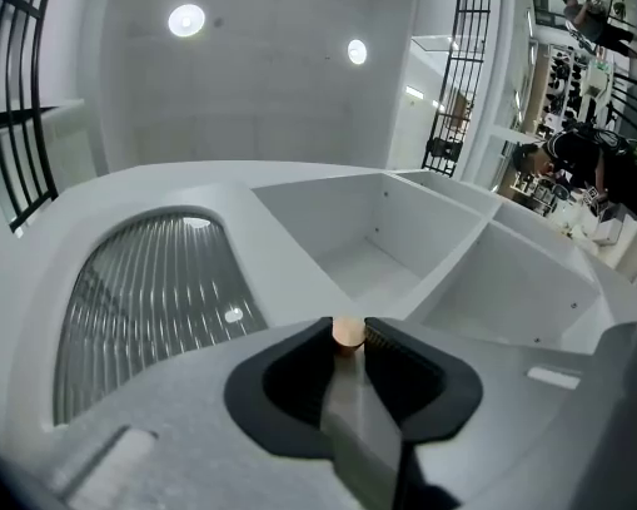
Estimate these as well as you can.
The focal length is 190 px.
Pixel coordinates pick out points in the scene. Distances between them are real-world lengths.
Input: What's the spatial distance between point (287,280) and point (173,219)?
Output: The Euclidean distance from point (287,280) to point (173,219) measures 0.19 meters.
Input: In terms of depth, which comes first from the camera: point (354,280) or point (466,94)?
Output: In this photo, of point (354,280) and point (466,94), the one closer to the camera is point (354,280).
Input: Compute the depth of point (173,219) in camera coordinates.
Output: From where the picture was taken, point (173,219) is about 0.22 meters away.
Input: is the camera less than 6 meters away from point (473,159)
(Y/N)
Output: Y
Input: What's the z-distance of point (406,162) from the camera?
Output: Along the camera's viewing axis, point (406,162) is 5.16 meters out.
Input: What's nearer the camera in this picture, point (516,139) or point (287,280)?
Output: Of point (516,139) and point (287,280), the shallower in depth is point (287,280).
